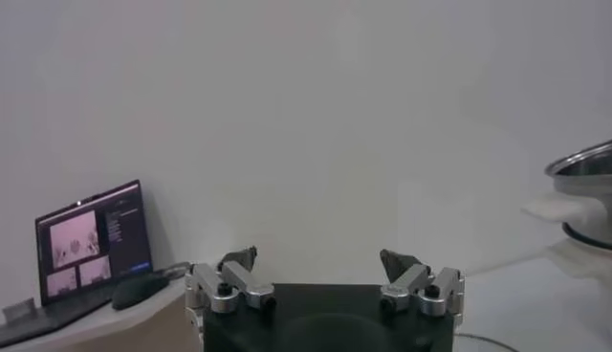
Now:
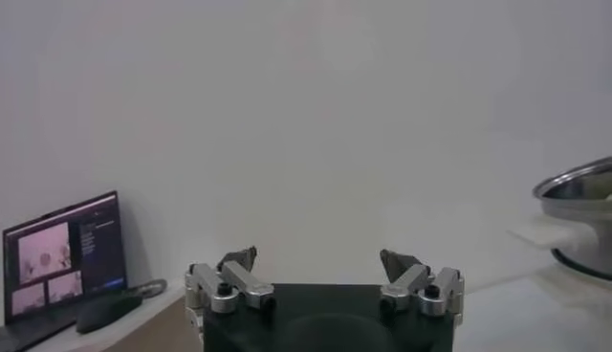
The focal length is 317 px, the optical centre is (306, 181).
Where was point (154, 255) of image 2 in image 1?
[176, 241]
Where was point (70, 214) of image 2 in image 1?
[96, 203]
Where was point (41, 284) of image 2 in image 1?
[73, 268]
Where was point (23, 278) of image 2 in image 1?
[56, 263]
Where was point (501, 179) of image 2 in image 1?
[514, 161]
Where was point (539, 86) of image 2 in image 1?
[554, 68]
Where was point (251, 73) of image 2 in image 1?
[265, 62]
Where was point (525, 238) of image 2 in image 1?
[536, 214]
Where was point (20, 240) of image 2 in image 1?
[52, 228]
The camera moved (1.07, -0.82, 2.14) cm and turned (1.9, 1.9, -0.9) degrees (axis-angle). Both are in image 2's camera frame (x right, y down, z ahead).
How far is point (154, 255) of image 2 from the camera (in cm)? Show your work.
In image 1: (176, 241)
Lens distortion: small
With the camera's turn undone = (176, 241) rotated by (-1.9, -1.9, 0.9) degrees = (162, 251)
Disparity in x = 162 - 154 = 8 px, too small to triangulate
Estimated depth ≈ 78.9 cm
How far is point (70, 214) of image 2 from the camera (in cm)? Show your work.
In image 1: (96, 203)
Lens distortion: small
With the camera's turn undone = (96, 203) rotated by (-1.9, -1.9, 0.9) degrees = (80, 211)
Disparity in x = 80 - 70 = 10 px
Pixels from centre = 80 - 306 = -226 px
Depth = (focal length * move right - pixels from centre * move ahead) / disparity = (317 * 1.07 - (-226) * 2.14) / 10 = (339.19 - (-483.64)) / 10 = 822.83 / 10 = 82.3 cm
